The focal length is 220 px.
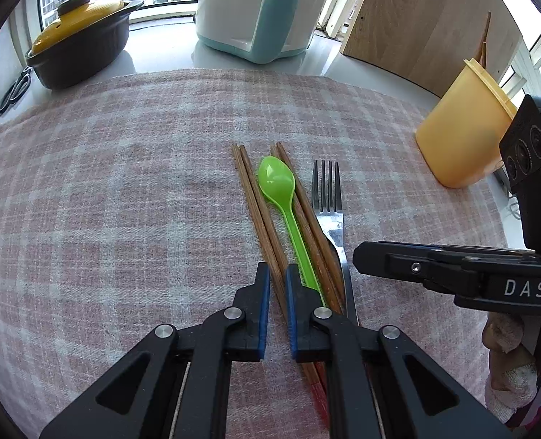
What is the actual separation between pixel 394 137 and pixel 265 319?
0.813ft

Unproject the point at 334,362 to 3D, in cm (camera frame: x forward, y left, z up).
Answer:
(5.6, -1.9, -4.4)

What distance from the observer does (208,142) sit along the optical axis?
0.161 metres

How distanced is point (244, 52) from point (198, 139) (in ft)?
0.444

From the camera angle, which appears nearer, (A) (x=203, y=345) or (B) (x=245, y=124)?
(A) (x=203, y=345)

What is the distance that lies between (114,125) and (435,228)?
1.060ft

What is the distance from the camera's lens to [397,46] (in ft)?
0.899

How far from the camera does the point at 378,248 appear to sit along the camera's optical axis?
0.358ft

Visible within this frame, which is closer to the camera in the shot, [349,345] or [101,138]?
[349,345]

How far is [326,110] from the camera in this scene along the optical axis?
0.678 ft

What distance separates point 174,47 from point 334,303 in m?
0.347

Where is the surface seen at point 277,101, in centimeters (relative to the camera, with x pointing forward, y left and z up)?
(19.5, -0.6, 11.6)

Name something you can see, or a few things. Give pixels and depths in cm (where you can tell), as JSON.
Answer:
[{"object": "yellow lid", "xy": [80, 22]}, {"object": "steel fork", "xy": [329, 206], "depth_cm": 16.0}, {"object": "wooden board", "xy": [429, 33]}, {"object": "yellow cup", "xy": [461, 138]}, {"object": "pink checked cloth", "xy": [130, 187], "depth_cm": 13.3}, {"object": "green plastic spoon", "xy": [278, 184], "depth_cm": 14.9}]

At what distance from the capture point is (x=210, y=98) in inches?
7.03

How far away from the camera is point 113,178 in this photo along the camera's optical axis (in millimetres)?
131

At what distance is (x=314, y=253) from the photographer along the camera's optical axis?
0.142 metres

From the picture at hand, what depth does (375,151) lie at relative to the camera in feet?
0.657

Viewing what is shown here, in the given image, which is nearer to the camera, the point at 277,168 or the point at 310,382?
the point at 310,382
